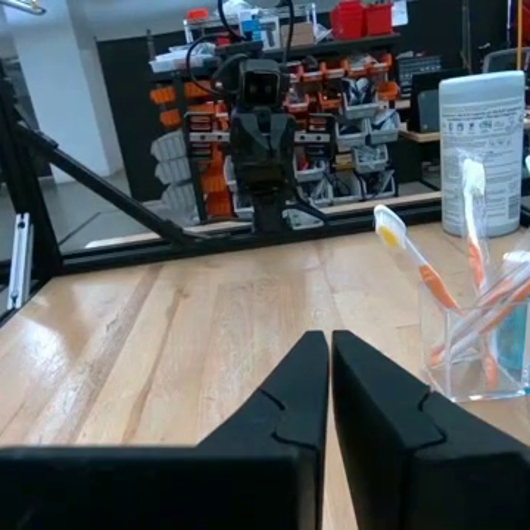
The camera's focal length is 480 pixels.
Measured along the approach axis, the fingertips are short of the toothbrush at pixel 390,227 by 19.1 cm.
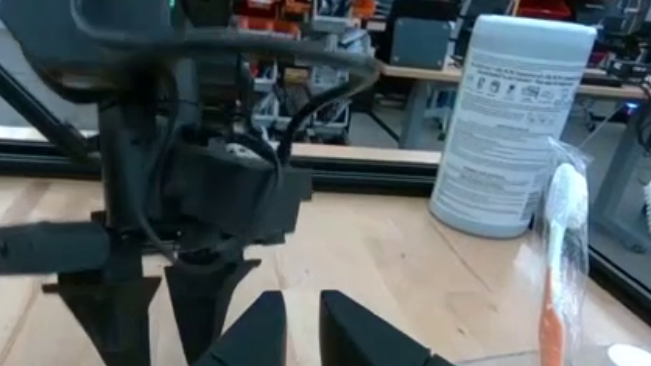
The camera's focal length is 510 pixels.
Measured along the approach axis, the fingertips are short of the toothbrush at pixel 566,212 by 13.4 cm.
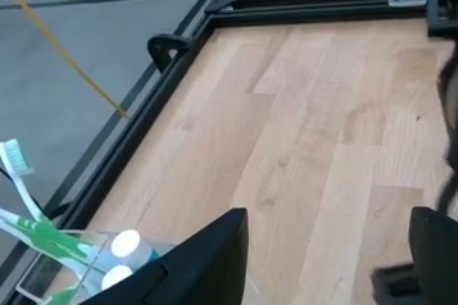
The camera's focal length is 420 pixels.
Measured along the approach axis, the fingertips are short of the toothbrush at pixel 12,156 by 20.6 cm.
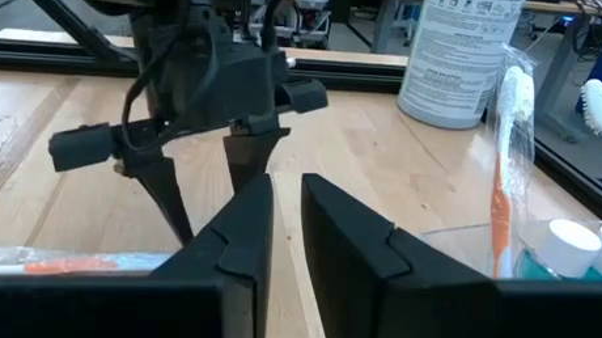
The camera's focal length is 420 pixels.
Measured along the approach axis, the fingertips are short of the toothbrush at pixel 601,109 by 14.1 cm.
